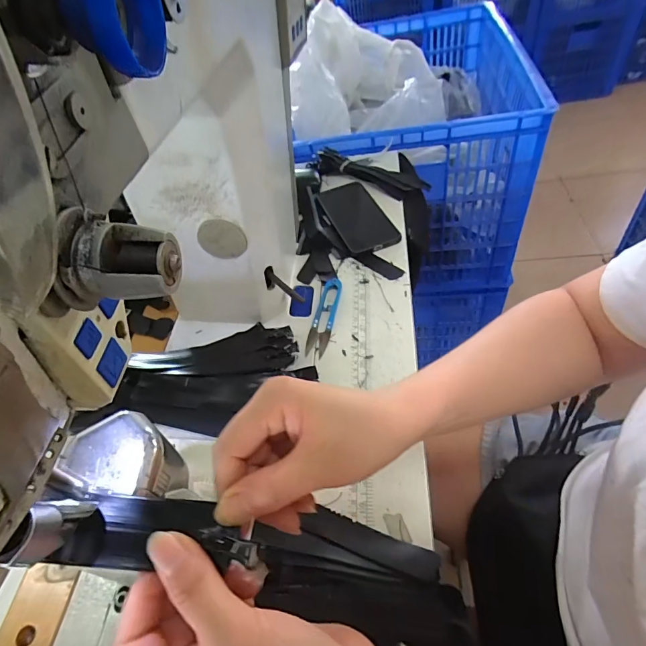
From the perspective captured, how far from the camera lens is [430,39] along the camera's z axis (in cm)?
125.6

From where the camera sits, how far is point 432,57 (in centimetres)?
122.5

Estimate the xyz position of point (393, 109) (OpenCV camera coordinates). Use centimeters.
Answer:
(13.2, -40.3, 74.9)

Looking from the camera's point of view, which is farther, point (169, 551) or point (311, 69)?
point (311, 69)

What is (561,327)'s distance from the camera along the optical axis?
304 mm

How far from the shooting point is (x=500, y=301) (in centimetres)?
99.5

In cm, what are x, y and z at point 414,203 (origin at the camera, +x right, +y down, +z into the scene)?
(13.9, -18.2, 60.2)

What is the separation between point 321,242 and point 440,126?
0.316m

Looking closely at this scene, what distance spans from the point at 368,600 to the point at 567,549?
0.618ft

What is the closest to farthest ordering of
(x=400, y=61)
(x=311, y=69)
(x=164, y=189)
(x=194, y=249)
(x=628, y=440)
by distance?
(x=628, y=440) → (x=164, y=189) → (x=194, y=249) → (x=311, y=69) → (x=400, y=61)

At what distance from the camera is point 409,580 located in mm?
300

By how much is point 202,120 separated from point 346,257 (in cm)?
29.0

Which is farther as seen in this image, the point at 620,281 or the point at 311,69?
the point at 311,69

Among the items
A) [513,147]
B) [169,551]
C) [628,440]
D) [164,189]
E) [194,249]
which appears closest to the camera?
[169,551]

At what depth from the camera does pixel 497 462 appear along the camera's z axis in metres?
0.475

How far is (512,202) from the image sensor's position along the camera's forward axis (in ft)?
2.543

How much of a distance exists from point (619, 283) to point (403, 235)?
30.0 cm

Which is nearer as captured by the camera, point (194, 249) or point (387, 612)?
point (387, 612)

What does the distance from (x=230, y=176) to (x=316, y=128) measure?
1.861ft

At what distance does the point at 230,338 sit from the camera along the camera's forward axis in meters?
0.467

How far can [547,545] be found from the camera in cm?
37.1

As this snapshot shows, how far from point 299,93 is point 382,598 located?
0.827 metres

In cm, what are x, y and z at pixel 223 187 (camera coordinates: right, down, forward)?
(-8.5, -11.6, 34.0)
